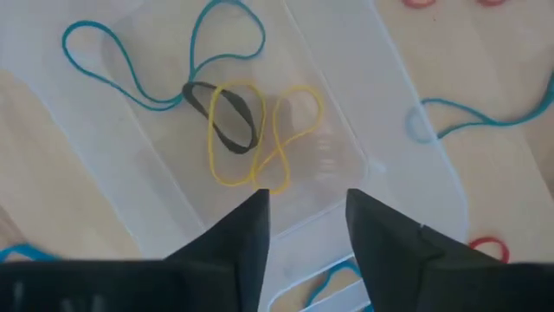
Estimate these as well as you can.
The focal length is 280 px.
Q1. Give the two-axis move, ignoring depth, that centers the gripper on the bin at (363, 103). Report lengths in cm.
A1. right by 4.5 centimeters, up by 2.3 centimeters

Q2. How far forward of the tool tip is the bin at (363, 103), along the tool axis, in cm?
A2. 8.6 centimeters

